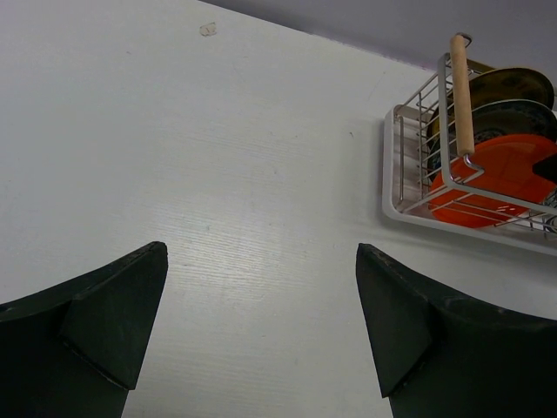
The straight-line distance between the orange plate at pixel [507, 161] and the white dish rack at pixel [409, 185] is 4.6 inches.
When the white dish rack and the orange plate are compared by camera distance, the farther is the white dish rack.
